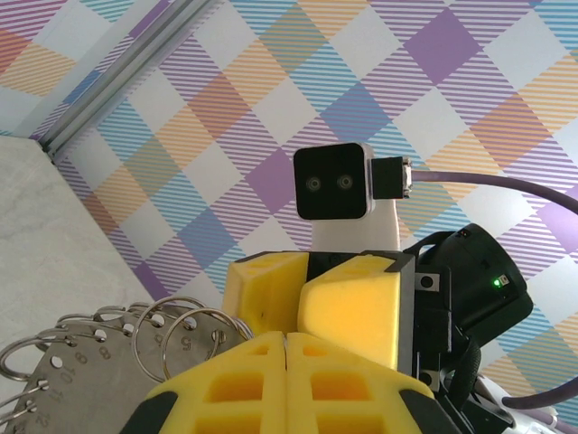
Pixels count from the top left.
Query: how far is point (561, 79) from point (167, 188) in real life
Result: 693 mm
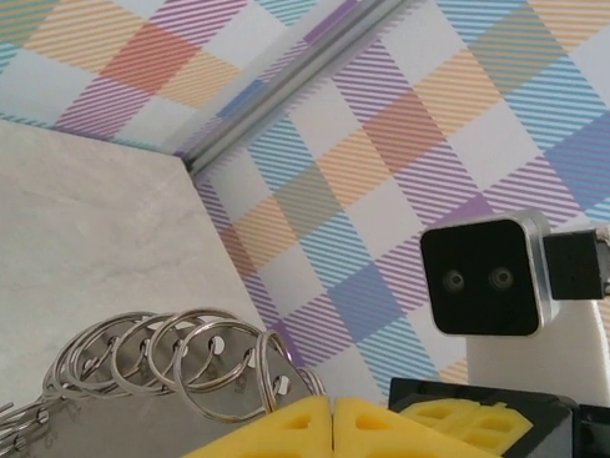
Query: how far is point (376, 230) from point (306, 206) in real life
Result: 117 mm
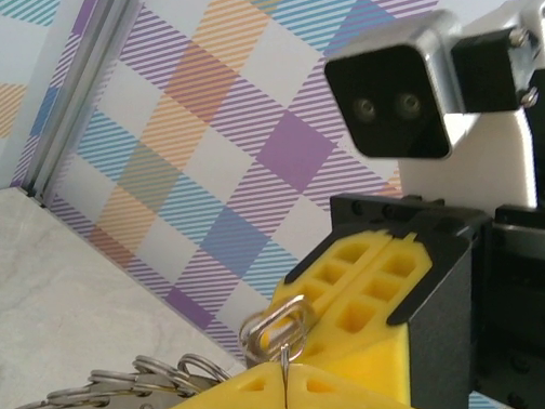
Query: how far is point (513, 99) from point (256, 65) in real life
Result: 530 mm
